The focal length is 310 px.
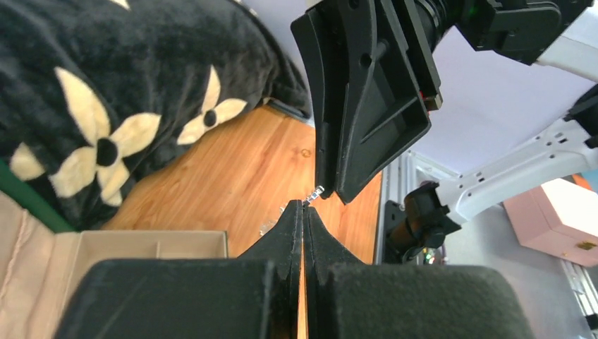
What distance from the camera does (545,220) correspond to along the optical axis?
687 mm

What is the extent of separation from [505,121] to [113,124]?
0.772 m

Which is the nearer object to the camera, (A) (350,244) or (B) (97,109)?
(B) (97,109)

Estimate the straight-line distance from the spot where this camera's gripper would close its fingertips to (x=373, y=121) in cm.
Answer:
7.5

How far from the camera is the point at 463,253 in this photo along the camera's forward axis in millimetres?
639

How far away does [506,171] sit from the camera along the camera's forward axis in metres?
0.425

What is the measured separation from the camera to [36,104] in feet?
0.965

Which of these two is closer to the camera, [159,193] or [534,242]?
[159,193]

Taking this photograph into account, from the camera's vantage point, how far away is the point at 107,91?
35.1 cm

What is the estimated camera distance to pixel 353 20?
0.564 ft

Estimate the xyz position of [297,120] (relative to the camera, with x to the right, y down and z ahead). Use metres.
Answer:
(-0.017, -0.123, 0.720)

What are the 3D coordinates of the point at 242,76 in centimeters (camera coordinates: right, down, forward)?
(-11.2, -17.3, 54.8)

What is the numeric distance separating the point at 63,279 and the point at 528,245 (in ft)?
2.922

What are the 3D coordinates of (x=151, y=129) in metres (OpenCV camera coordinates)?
(-0.194, -0.054, 0.383)

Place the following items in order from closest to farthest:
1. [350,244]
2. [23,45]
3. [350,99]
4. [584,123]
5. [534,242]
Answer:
[350,99], [23,45], [584,123], [350,244], [534,242]

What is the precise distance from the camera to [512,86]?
2.099 feet

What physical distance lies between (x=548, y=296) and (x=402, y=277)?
85.2cm

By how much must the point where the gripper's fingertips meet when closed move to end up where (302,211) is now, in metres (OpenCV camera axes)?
(0.000, -0.002, -0.021)

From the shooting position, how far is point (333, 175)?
19.8cm

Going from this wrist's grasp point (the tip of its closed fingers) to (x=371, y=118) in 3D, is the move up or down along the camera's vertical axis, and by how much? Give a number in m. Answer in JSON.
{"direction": "up", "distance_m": 0.051}

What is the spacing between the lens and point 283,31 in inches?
26.04

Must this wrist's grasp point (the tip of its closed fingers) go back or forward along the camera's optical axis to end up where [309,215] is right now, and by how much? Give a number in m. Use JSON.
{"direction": "back", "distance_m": 0.025}

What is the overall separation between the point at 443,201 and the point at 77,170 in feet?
1.595

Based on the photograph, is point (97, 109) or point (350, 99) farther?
point (97, 109)

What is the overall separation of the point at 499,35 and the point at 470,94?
0.497 m

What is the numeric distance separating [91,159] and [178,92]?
0.473ft

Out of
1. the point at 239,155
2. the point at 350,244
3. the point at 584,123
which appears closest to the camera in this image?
the point at 584,123
